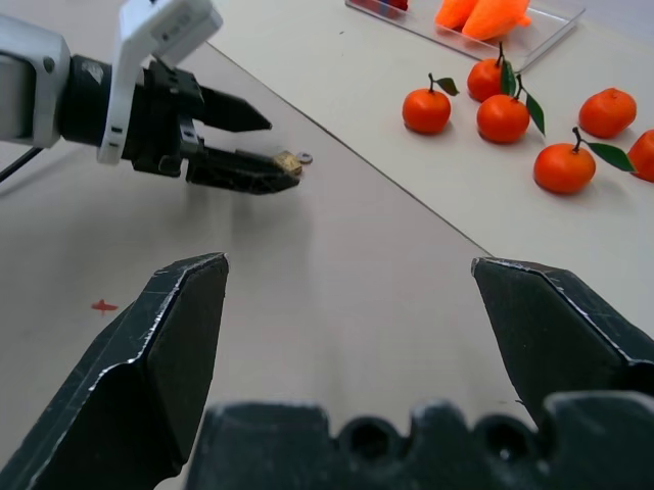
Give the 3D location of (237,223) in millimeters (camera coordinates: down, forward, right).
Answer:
(-15, 285, -62)

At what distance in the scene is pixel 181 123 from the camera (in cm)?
23.1

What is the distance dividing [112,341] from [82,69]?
0.213 metres

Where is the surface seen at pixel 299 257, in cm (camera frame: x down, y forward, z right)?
(0.9, 26.9, -1.7)

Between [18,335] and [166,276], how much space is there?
8.71 inches

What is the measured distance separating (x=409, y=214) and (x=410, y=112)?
4.11 inches

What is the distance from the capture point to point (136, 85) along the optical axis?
0.219m

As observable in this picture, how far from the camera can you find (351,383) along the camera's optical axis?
216 millimetres

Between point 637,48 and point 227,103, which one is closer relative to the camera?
point 227,103

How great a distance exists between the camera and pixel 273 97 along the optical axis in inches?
15.16

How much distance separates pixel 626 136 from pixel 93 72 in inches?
16.37

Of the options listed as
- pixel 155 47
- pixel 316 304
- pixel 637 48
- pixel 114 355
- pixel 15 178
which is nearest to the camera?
pixel 114 355

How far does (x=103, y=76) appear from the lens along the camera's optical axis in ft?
0.720

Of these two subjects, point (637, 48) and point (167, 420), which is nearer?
point (167, 420)

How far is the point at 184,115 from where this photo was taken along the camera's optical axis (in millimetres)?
236

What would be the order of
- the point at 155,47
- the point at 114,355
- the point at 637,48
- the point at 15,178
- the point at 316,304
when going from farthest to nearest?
1. the point at 637,48
2. the point at 15,178
3. the point at 316,304
4. the point at 155,47
5. the point at 114,355

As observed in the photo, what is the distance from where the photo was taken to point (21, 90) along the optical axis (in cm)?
19.8

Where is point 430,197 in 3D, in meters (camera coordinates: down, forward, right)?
(-0.035, 0.308, 0.081)

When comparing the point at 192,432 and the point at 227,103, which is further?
the point at 227,103

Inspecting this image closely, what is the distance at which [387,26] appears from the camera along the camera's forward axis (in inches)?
18.70

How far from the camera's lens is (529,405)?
0.257 ft

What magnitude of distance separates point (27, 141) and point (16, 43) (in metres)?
0.050

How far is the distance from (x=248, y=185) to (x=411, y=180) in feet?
0.425
